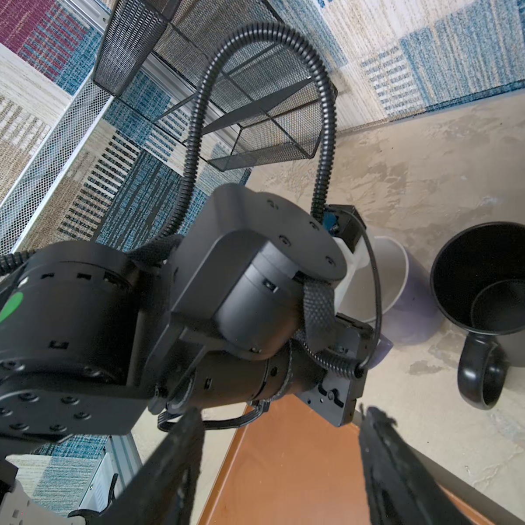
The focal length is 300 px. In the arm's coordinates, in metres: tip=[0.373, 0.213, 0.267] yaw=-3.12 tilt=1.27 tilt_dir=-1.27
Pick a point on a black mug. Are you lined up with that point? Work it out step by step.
Black mug: pixel (498, 291)
Where the gripper would land, going straight down: (485, 481)
Offset right in the image: about 0.069 m
Offset up in the image: about 0.135 m
Image right, in the arm's axes = (cos(yaw), sin(yaw)) = (cos(-3.12), sin(-3.12)) = (-1.000, -0.022)
Image up, in the arm's axes = (-sin(yaw), cos(yaw)) = (0.022, -1.000)
Move = offset right * image right + offset up * image up = 0.069 * (-1.000, -0.022) + 0.135 * (0.022, -1.000) = (-0.066, -0.137) m
Goal = tip + move = (0.373, 0.213) + (-0.066, -0.137) = (0.307, 0.076) m
Length of the move = sqrt((-0.066)^2 + (-0.137)^2) = 0.152 m
Lined up (within 0.02 m)? 0.152 >= 0.02, so no
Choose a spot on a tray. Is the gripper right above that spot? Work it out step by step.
Tray: pixel (293, 464)
Where the gripper would land, going straight down: (485, 481)
Offset right in the image: about -0.199 m
Offset up in the image: about 0.028 m
Image right, in the arm's axes = (cos(yaw), sin(yaw)) = (cos(-3.12), sin(-3.12)) = (-1.000, -0.022)
Image up, in the arm's axes = (-sin(yaw), cos(yaw)) = (0.022, -1.000)
Move = offset right * image right + offset up * image up = -0.199 * (-1.000, -0.022) + 0.028 * (0.022, -1.000) = (0.200, -0.024) m
Goal = tip + move = (0.373, 0.213) + (0.200, -0.024) = (0.573, 0.189) m
Length of the move = sqrt(0.200^2 + (-0.024)^2) = 0.201 m
Lined up (within 0.02 m)? 0.201 >= 0.02, so no
